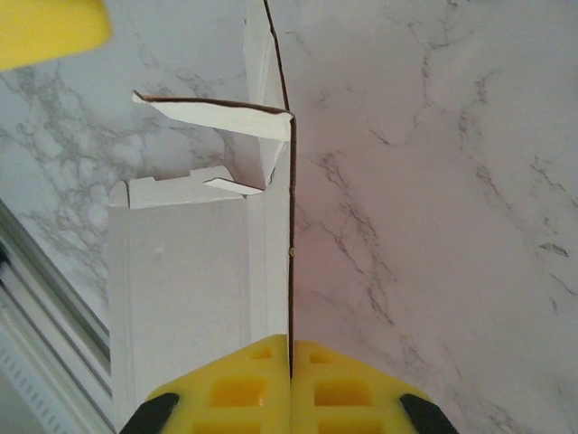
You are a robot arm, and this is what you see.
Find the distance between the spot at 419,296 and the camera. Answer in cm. ~23.4cm
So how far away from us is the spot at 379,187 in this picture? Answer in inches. ~9.3in
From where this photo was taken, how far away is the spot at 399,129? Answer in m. ~0.228m
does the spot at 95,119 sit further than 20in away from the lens No
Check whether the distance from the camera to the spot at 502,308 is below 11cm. No
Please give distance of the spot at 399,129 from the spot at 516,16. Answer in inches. ~3.4in
